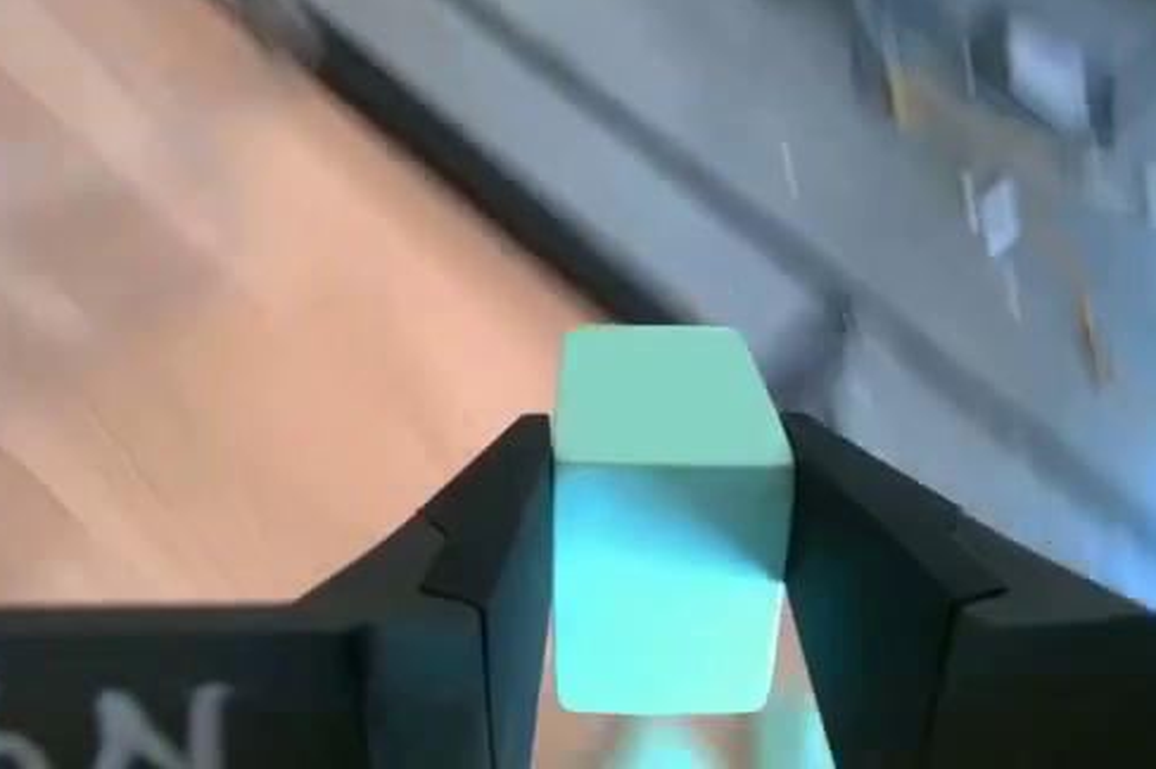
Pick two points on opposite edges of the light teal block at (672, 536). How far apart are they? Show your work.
Physical size ≈ 5.7 cm
Opposite edges: (670, 716), (676, 329)
Apparent size = √((676 - 670)² + (716 - 329)²) = 387 px
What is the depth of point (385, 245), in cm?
32.5
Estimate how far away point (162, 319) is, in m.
0.269
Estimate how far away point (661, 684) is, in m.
0.104
